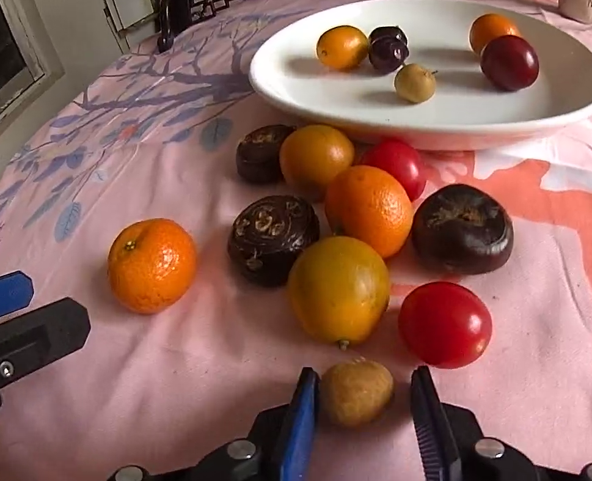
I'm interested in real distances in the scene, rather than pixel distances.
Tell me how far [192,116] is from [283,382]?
239 mm

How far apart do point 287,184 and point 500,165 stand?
113 millimetres

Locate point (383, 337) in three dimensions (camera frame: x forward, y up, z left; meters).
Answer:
(0.131, -0.035, -0.031)

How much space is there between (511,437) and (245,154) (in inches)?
7.19

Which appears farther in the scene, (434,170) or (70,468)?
(434,170)

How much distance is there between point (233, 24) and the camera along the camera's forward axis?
473 mm

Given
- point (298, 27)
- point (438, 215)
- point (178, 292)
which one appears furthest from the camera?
point (298, 27)

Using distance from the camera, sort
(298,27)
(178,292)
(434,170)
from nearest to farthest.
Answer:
(178,292), (434,170), (298,27)

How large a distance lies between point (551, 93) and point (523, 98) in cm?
2.6

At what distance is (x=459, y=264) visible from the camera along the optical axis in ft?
0.424

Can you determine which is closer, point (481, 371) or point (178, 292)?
point (481, 371)

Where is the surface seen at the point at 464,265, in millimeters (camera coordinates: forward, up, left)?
(129, -9, -62)

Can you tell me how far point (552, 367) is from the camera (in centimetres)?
10.5

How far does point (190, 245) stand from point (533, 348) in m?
0.147

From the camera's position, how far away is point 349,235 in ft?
0.460

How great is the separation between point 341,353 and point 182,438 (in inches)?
2.74

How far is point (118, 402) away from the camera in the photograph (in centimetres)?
14.0

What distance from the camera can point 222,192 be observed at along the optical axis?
21.2cm

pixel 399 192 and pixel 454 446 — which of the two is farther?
pixel 399 192

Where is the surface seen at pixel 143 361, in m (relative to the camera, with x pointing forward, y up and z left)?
(0.151, -0.051, 0.070)

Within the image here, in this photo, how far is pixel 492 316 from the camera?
0.412 ft

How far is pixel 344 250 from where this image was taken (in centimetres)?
12.4

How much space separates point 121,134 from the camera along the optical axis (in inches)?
12.51
